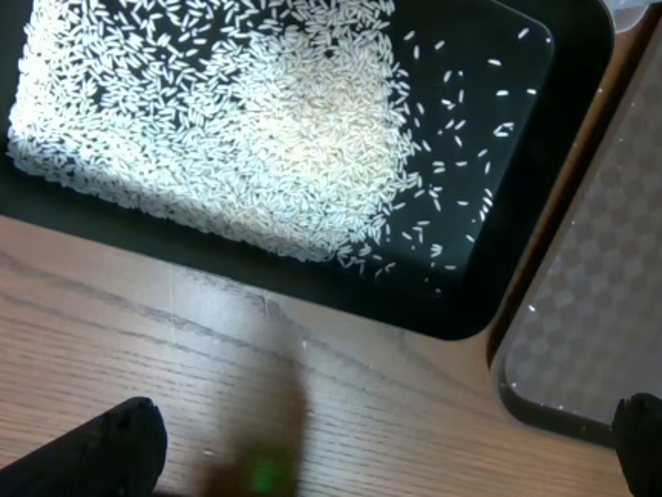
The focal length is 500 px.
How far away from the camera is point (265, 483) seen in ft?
1.10

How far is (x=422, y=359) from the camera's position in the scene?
314 millimetres

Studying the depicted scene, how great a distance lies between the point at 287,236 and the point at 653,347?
10.23 inches

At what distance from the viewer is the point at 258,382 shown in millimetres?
313

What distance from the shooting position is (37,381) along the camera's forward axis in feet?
1.00

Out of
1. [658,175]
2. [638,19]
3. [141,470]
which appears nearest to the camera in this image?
[141,470]

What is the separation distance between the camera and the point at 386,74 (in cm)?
26.0

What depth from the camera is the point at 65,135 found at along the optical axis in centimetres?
26.2

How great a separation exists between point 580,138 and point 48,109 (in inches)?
11.17

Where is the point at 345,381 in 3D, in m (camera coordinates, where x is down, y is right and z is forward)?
(0.084, 0.010, 0.316)

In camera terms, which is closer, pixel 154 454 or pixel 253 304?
pixel 154 454

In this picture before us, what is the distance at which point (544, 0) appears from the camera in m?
0.24

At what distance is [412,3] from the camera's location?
25.1cm

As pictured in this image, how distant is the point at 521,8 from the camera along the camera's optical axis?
25.0cm

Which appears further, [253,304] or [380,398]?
[380,398]

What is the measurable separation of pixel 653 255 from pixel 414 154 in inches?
6.82

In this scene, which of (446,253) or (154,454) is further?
(446,253)

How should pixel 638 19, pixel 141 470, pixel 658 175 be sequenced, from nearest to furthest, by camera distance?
pixel 141 470, pixel 638 19, pixel 658 175

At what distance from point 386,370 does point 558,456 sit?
151 millimetres

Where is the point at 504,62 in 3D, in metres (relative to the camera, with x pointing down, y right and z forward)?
(-0.102, 0.095, 0.261)

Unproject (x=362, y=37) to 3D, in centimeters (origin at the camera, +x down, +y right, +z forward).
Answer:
(-10.8, 1.7, 25.5)

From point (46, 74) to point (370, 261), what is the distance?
0.19m

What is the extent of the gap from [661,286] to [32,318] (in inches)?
15.05
